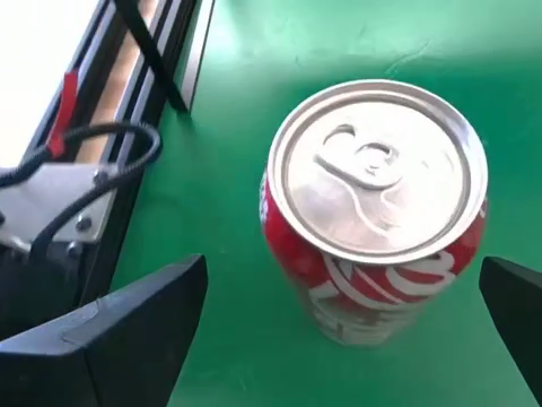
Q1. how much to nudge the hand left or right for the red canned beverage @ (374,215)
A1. right by 0.5 cm

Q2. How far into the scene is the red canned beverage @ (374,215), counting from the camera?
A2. 8.7 cm

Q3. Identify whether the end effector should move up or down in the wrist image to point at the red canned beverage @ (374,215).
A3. up

